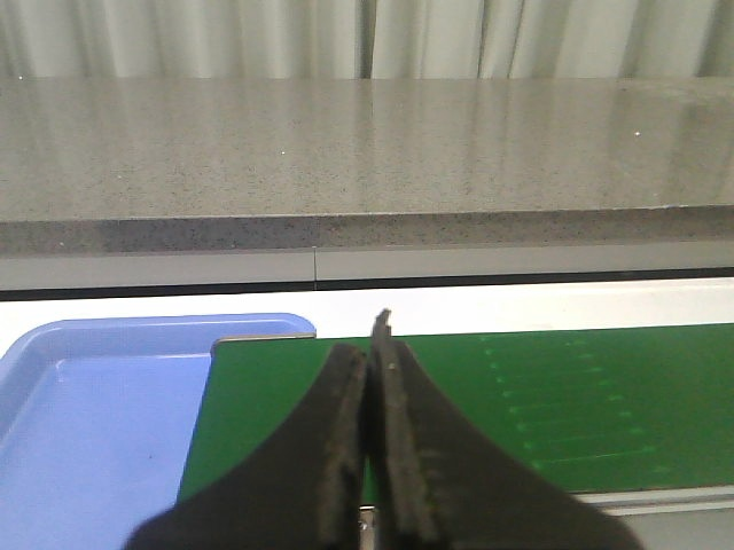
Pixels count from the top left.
The long green conveyor belt at (574,391) is at a depth of 38 cm.
In camera coordinates, the surface at (174,297) has a depth of 60 cm.
The 3D distance between the pale blue plastic tray at (93,414) and the long green conveyor belt at (574,391) comes to 36 cm.
Along the optical axis, the surface at (30,64) lies beyond the surface at (563,155) by 30 cm.
The distance of the surface at (710,307) from the surface at (326,68) is about 79 cm.
For the surface at (710,307) versus the pale blue plastic tray at (93,414), closer to the camera is the pale blue plastic tray at (93,414).
The image puts the surface at (38,525) at a depth of 37 cm.
The camera depth at the surface at (326,68) is 111 cm.
